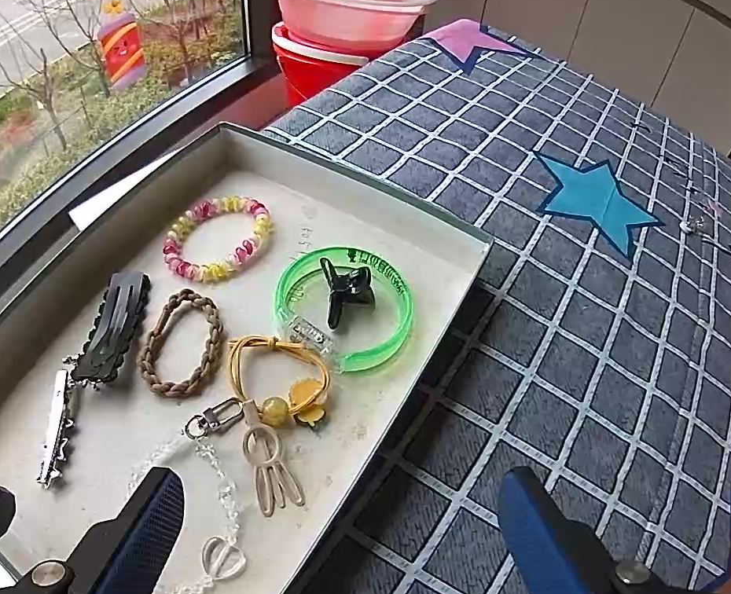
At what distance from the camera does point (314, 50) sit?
987mm

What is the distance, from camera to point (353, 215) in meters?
0.323

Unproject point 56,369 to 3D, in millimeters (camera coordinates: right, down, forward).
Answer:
(-176, 38, 234)

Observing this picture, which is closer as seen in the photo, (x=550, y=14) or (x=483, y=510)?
(x=483, y=510)

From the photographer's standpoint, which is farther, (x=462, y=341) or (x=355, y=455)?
(x=462, y=341)

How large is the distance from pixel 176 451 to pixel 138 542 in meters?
0.147

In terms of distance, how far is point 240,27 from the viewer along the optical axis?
45.08 inches

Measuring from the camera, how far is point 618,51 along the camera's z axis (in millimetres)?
1142

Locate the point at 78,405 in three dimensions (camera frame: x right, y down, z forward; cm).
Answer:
(-15.4, 5.5, 22.2)

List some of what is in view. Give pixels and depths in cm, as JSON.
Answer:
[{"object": "blue checked tablecloth", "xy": [627, 363], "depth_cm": 28.1}]

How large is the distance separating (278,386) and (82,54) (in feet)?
2.980

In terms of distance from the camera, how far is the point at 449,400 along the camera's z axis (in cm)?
25.4

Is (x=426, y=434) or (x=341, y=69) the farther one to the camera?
(x=341, y=69)

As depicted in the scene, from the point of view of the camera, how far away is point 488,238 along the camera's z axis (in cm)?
28.2

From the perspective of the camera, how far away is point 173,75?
1.028m

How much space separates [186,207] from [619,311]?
308mm

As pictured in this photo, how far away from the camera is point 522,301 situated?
30.0 cm

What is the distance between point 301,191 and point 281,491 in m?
0.205
